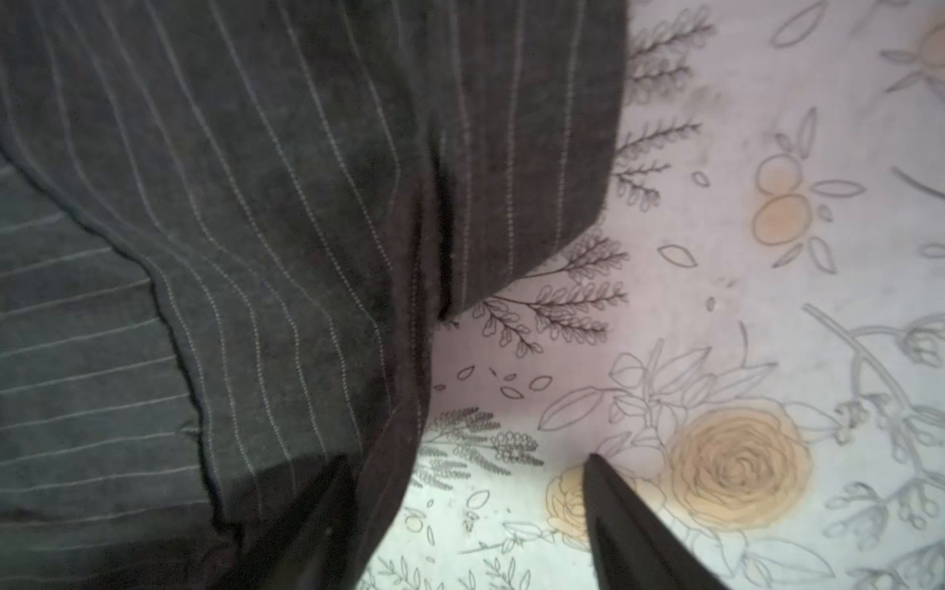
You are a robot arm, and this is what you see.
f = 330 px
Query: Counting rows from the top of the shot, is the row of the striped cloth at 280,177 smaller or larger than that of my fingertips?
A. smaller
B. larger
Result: A
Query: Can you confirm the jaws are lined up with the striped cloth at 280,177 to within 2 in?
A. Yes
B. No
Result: B
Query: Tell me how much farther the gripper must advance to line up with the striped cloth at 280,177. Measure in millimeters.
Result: 13 mm
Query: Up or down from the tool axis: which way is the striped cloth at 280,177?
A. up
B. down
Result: A
